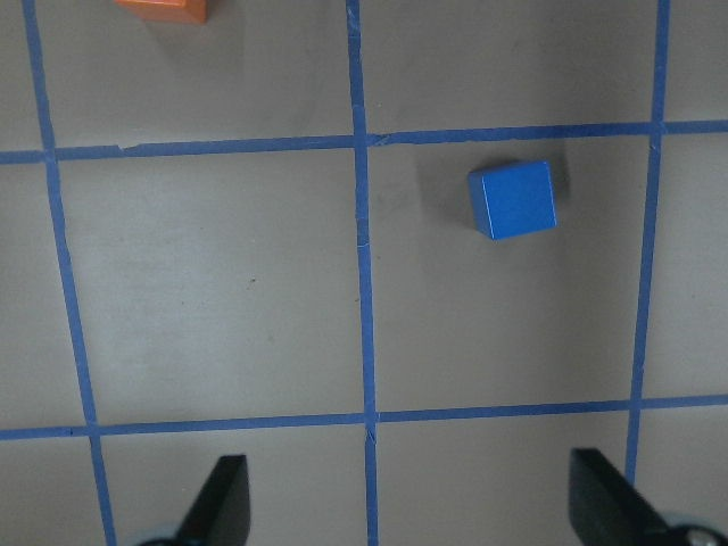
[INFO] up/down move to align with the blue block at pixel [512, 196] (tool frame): up by 8.8 centimetres
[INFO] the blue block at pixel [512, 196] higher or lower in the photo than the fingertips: higher
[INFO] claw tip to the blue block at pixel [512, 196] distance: 26.6 centimetres
